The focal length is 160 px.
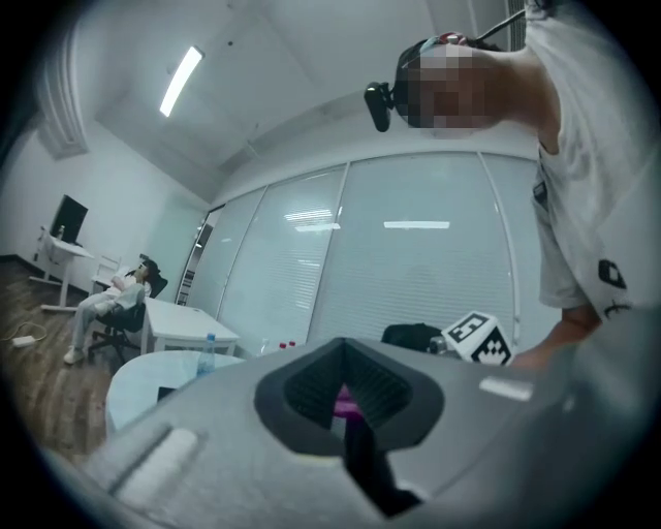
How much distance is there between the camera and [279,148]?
7.078 feet

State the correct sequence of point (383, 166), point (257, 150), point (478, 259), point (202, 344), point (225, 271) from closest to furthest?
point (478, 259), point (202, 344), point (383, 166), point (225, 271), point (257, 150)

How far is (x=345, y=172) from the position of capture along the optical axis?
1.277 metres

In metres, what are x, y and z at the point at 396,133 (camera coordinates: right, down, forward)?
(0.601, -1.273, 1.211)

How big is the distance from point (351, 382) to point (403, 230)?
94.3cm

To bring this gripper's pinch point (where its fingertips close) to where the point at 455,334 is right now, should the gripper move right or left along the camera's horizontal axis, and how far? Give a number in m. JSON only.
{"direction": "right", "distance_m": 0.159}

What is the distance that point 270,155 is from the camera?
2.203 m

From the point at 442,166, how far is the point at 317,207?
1.044m

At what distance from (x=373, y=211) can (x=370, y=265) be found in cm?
39.5

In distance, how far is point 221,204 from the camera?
240.4cm

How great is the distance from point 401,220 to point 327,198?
63.9 centimetres

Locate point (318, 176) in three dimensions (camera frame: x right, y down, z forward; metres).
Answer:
(-0.161, -0.872, 1.434)

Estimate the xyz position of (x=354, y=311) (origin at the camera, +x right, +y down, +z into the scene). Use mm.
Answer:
(113, 273, 852)

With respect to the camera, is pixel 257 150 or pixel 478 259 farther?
pixel 257 150

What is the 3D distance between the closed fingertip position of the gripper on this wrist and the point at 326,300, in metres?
0.857

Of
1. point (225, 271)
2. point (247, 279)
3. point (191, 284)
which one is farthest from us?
point (191, 284)

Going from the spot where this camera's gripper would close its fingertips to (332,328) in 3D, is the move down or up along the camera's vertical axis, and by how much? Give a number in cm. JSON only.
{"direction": "down", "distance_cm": 32.6}

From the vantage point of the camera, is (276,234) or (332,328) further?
(276,234)

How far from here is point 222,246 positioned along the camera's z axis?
5.898 feet

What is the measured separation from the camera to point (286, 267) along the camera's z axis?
117.7 cm

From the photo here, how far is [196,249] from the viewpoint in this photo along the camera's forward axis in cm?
256.9

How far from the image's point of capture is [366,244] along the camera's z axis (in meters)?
0.968

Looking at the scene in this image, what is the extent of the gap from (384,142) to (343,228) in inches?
39.80

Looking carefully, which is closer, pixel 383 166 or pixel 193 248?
pixel 383 166

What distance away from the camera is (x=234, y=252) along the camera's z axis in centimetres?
159.4

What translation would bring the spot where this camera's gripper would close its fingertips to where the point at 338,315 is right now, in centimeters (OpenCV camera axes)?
(1.2, 25.4, 77.3)

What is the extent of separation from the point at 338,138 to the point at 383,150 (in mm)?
687
